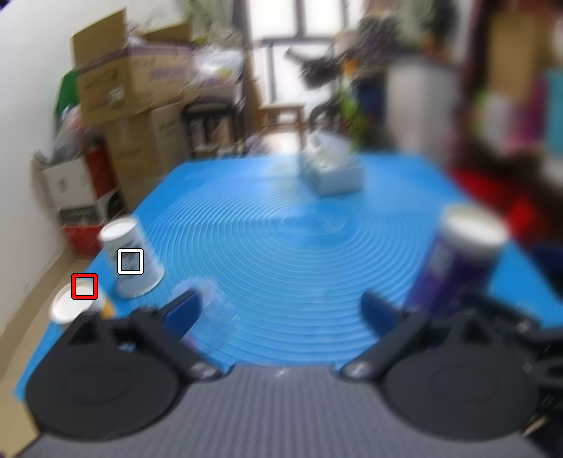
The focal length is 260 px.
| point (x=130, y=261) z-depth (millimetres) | 251 |
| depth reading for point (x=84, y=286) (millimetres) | 168 |
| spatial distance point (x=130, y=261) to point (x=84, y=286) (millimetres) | 84 |
